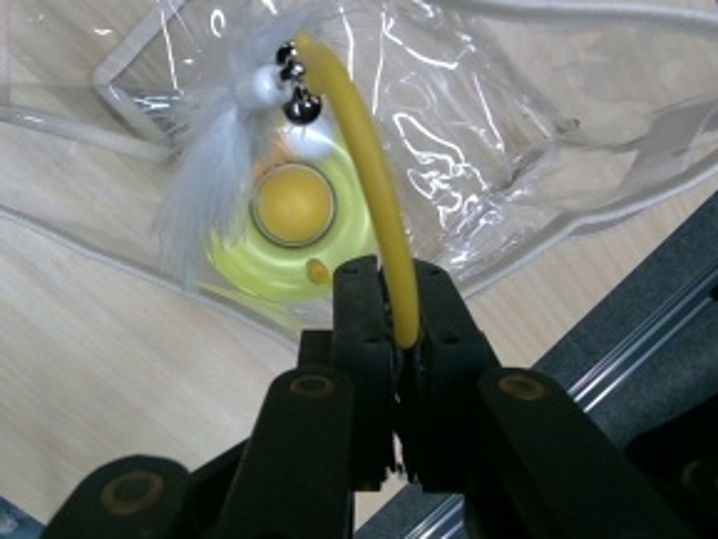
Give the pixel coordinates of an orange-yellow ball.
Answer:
(294,202)

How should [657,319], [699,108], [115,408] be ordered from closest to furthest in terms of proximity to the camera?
[699,108] < [115,408] < [657,319]

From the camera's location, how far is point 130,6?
304mm

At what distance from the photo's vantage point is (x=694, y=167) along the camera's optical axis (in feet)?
0.61

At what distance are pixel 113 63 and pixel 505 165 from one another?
260 millimetres

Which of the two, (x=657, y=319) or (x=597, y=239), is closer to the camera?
(x=597, y=239)

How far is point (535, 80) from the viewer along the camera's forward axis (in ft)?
1.21

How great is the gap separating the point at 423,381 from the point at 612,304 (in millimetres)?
1250

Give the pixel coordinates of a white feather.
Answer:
(212, 177)

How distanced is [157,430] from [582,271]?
0.33 metres

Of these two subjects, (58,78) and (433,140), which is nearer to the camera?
(58,78)

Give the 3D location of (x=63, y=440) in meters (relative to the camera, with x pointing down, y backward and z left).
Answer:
(0.116, -0.356, 0.200)

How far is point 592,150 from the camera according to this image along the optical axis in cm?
39.1

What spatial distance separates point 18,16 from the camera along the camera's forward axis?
0.29 metres

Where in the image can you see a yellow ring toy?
[294, 262]

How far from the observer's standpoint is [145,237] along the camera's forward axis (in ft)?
1.11

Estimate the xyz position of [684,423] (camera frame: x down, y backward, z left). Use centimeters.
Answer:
(33.3, -118.7, -70.2)

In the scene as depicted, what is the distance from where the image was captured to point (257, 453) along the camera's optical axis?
60 millimetres

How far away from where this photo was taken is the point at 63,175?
1.043 feet

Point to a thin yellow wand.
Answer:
(368, 167)

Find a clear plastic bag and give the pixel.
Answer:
(582, 108)

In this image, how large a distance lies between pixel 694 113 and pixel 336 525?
0.23 m
